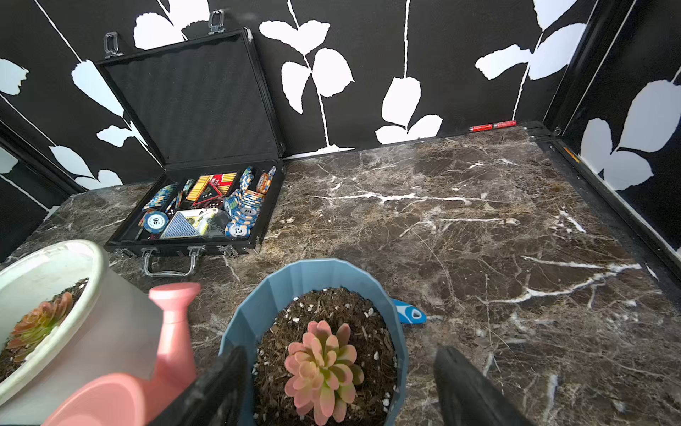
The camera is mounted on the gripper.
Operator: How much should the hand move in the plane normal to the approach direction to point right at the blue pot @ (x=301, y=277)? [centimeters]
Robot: Left 3.4 cm, then down 5.7 cm
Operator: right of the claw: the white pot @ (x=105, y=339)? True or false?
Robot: False
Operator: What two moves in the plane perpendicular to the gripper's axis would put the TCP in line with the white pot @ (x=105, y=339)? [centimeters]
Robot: Left 22.6 cm, then down 11.2 cm
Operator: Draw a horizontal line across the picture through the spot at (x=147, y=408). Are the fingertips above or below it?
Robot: Above
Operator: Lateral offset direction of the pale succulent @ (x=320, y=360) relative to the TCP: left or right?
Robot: Left
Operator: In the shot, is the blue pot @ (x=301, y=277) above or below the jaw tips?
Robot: Above
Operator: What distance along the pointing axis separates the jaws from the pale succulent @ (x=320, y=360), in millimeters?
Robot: 55 mm
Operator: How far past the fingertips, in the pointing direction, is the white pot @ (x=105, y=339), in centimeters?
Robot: 9.4 cm
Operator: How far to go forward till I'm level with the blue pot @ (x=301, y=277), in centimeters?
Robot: 11.4 cm
